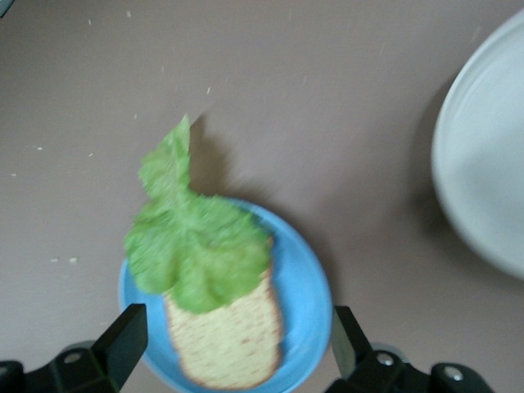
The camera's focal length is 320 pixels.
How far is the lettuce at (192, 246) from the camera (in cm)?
27.8
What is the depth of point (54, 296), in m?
0.362
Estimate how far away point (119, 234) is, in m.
0.326
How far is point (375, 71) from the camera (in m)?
0.243
